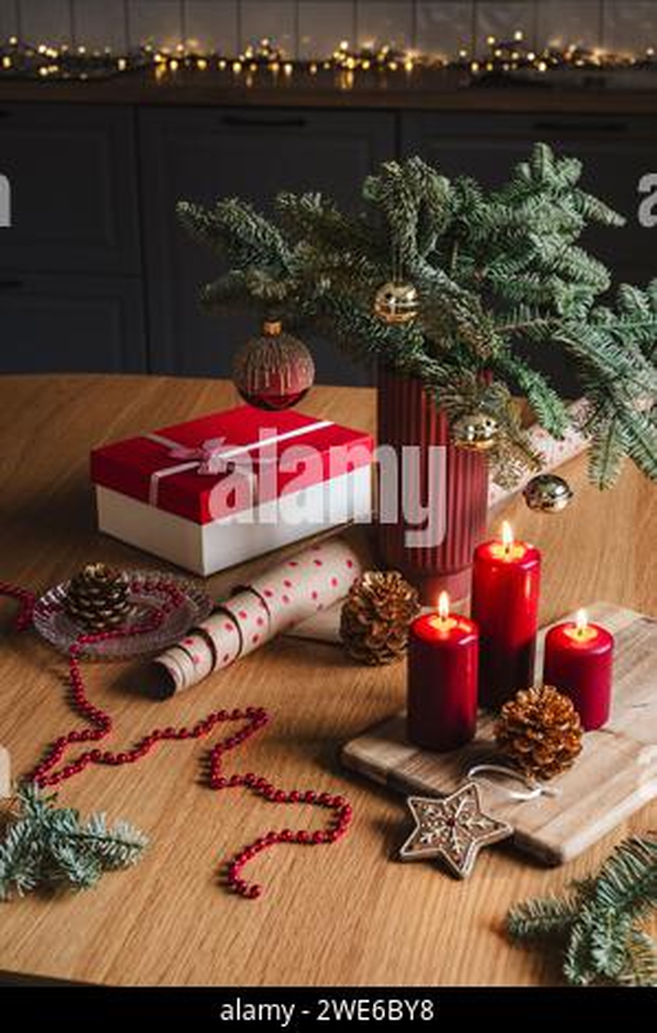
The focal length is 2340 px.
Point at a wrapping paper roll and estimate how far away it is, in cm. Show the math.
Position in the image: (260, 612)
Edges: (159, 682), (354, 550)
Span in the image = √((354 - 159)² + (682 - 550)²) = 235 px
Physical span ≈ 19.0 cm
Depth = focal length × physical span / span in the image = 2340 × 19.0 / 235 = 189.2 cm
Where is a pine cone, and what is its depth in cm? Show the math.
Position in the image: (379, 618)
Edges: (365, 662), (390, 572)
Span in the image = √((390 - 365)² + (662 - 572)²) = 93 px
Physical span ≈ 7.4 cm
Depth = focal length × physical span / span in the image = 2340 × 7.4 / 93 = 186.2 cm
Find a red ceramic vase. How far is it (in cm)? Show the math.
Position in the image: (427, 493)
Edges: (403, 376), (453, 598)
Span in the image = √((453 - 403)² + (598 - 376)²) = 228 px
Physical span ≈ 18.8 cm
Depth = focal length × physical span / span in the image = 2340 × 18.8 / 228 = 192.9 cm
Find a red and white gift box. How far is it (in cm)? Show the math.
Position in the image: (231, 486)
Edges: (97, 502), (370, 469)
Span in the image = √((370 - 97)² + (502 - 469)²) = 275 px
Physical span ≈ 23.9 cm
Depth = focal length × physical span / span in the image = 2340 × 23.9 / 275 = 203.4 cm
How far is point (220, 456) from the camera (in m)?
2.031
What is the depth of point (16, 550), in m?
2.061
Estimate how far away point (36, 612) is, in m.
1.926
